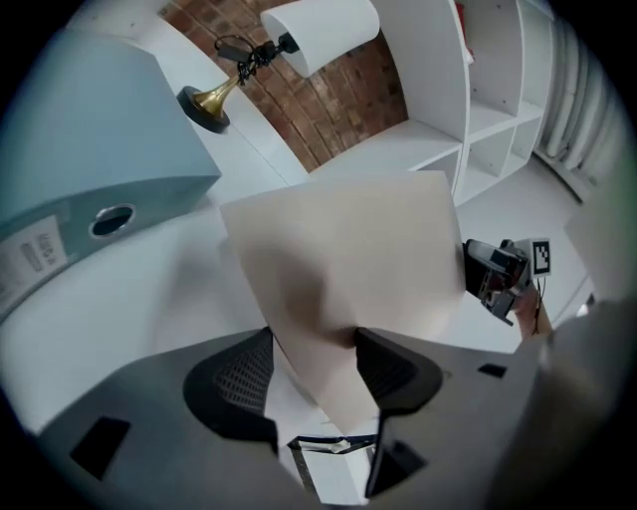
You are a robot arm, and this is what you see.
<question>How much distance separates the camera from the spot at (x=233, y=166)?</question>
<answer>The spot at (x=233, y=166) sits about 230 mm away.</answer>
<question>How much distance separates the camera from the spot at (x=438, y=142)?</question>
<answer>The spot at (x=438, y=142) sits about 281 mm away.</answer>
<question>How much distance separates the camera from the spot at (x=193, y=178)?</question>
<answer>The spot at (x=193, y=178) sits about 78 mm away.</answer>
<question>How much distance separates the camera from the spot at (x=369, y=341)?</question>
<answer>The spot at (x=369, y=341) sits about 76 mm away.</answer>
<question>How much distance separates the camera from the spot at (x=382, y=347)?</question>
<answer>The spot at (x=382, y=347) sits about 64 mm away.</answer>
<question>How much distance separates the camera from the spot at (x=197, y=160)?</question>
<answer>The spot at (x=197, y=160) sits about 83 mm away.</answer>
